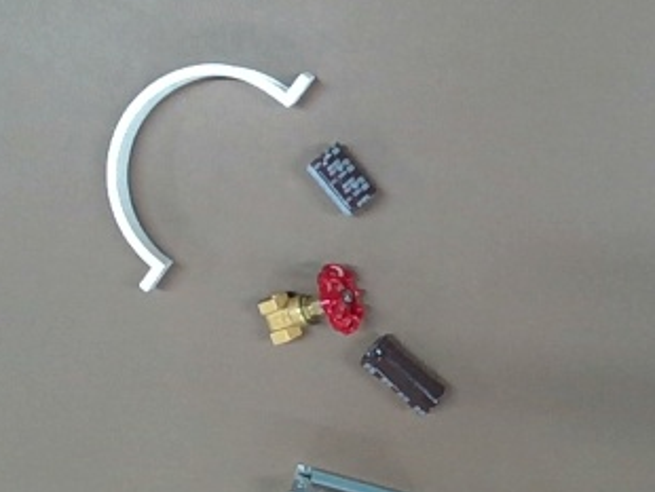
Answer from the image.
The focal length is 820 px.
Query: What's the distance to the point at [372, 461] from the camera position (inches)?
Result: The depth is 25.0 in.
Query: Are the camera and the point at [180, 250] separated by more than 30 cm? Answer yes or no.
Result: yes
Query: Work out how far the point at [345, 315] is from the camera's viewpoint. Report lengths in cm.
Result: Somewhere near 58.0 cm.
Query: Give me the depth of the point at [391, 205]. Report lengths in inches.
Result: The camera is 24.0 in from the point at [391, 205].
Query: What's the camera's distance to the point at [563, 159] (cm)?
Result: 59.1 cm from the camera.
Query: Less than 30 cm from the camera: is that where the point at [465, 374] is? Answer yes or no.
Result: no
